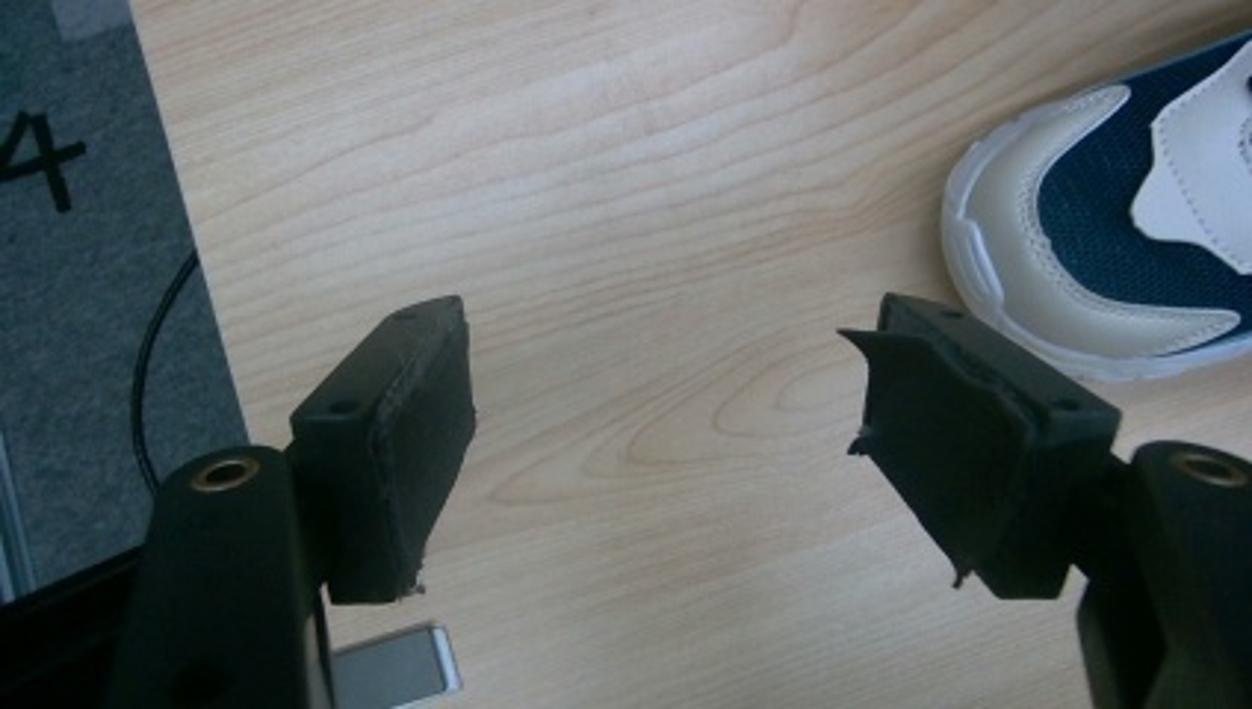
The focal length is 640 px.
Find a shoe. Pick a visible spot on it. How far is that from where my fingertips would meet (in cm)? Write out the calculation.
Where the fingertips would meet: at (654, 327), depth ≈ 10.8 cm
Shoe: at (1096, 199), depth ≈ 17.1 cm
Forward = object depth − fingertip depth = 17.1 − 10.8 = 6.3 cm
Right of the fingertips ≈ 12.2 cm
Down from the fingertips ≈ -3.7 cm
Straight-line distance = √(forward² + right² + down²) = √(6.3² + 12.2² + (-3.7)²) = 14.2 cm
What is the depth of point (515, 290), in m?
0.215
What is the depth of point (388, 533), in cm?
7.6
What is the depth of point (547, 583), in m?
0.206
